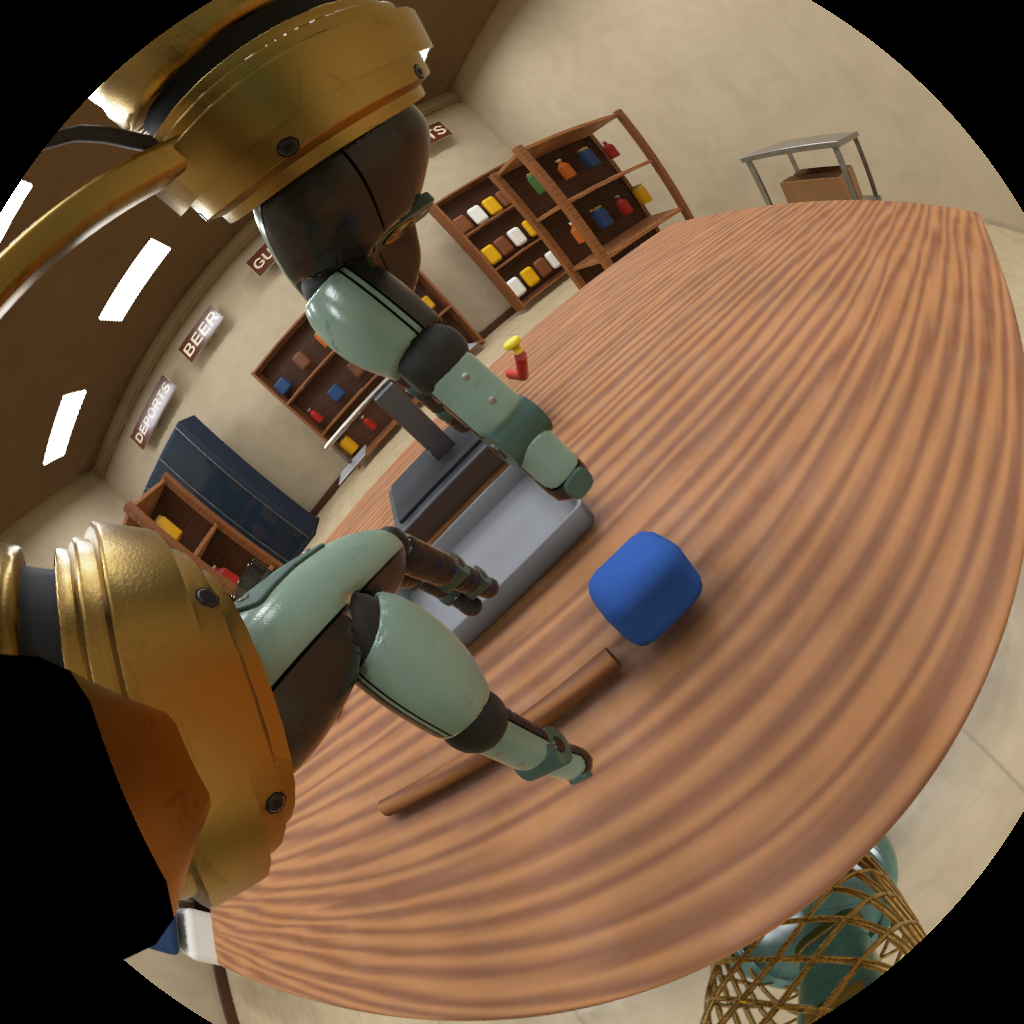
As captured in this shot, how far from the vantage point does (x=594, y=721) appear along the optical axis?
20.1 cm

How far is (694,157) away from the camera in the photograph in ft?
7.443

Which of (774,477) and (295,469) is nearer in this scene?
(774,477)

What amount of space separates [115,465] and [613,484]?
304.48 inches

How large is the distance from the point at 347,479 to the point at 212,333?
3274mm

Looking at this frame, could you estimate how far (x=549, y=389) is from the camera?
1.799ft

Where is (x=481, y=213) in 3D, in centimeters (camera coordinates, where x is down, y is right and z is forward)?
(-425.9, -43.5, 384.3)

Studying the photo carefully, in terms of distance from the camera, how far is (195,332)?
10.792 ft

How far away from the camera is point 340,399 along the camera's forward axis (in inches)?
180.28

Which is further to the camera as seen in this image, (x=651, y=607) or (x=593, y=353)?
(x=593, y=353)

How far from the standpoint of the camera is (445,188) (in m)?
3.981

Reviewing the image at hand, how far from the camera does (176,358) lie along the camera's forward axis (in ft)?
11.273

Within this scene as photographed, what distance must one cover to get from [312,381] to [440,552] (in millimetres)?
5363

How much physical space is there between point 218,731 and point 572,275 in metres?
3.009

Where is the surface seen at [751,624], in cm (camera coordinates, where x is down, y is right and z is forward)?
(6.8, 14.4, 17.4)

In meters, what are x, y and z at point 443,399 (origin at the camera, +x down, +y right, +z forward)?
(-0.028, -0.017, 0.085)

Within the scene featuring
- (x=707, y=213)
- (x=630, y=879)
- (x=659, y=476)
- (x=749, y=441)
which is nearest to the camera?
(x=630, y=879)

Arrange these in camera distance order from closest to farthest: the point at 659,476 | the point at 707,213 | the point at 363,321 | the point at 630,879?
1. the point at 363,321
2. the point at 630,879
3. the point at 659,476
4. the point at 707,213

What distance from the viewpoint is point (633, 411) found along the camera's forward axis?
37.5 cm

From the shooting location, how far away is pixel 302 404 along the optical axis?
4.375m

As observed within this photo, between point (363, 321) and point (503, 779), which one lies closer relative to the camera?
point (363, 321)

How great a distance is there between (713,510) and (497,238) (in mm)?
5575

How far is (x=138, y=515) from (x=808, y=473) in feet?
8.765
